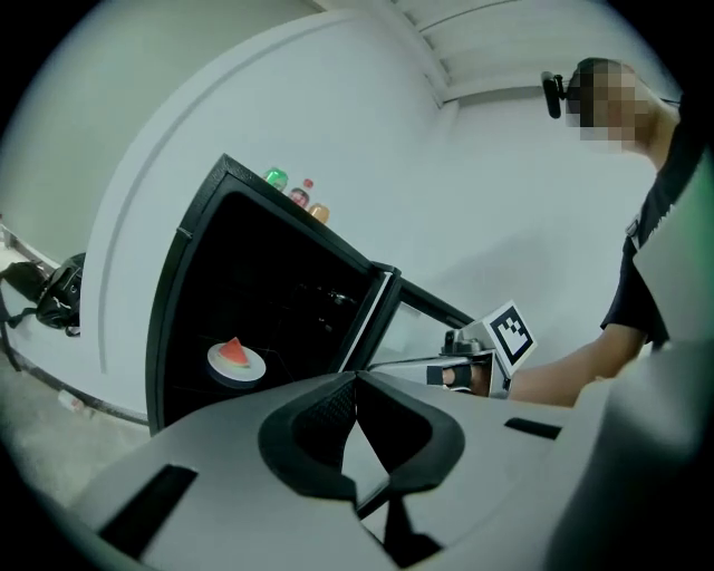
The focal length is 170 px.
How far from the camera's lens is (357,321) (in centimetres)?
38.4

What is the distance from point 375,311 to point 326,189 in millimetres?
459

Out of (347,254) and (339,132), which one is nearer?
(347,254)

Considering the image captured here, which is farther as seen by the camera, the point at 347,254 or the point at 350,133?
the point at 350,133

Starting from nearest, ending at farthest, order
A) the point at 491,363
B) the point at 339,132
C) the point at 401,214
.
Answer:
the point at 491,363
the point at 339,132
the point at 401,214

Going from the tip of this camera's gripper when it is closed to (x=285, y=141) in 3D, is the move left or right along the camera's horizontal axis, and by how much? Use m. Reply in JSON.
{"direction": "left", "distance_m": 0.250}

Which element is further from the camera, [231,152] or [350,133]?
[350,133]

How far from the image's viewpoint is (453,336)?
20.6 centimetres

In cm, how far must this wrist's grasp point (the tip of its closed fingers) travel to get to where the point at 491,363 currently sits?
14.2

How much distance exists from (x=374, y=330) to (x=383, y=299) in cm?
6.9

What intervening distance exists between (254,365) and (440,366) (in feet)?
1.497

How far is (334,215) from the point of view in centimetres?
57.2

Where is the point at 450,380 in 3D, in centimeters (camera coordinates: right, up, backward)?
(9.8, -10.0, -15.2)

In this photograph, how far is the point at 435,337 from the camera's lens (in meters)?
0.423

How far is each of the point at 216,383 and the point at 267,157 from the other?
0.647 meters

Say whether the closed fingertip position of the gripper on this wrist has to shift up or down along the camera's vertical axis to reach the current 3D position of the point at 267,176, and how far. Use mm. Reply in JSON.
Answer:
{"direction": "up", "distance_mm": 339}

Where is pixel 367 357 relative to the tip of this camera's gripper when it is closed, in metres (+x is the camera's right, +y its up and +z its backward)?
(0.014, -0.102, -0.242)

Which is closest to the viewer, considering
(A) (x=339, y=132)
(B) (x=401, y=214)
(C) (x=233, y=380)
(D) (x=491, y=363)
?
(D) (x=491, y=363)

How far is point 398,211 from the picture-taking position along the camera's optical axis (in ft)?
2.532

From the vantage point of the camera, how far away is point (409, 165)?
0.790m

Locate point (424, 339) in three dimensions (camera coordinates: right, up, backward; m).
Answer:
(0.177, -0.141, -0.418)

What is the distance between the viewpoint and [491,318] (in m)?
0.164

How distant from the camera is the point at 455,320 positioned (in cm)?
39.2

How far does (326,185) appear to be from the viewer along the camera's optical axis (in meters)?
0.536

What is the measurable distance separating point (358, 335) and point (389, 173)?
744mm

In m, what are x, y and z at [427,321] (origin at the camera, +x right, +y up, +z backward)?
(0.180, -0.090, -0.409)

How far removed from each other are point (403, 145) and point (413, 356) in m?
1.005
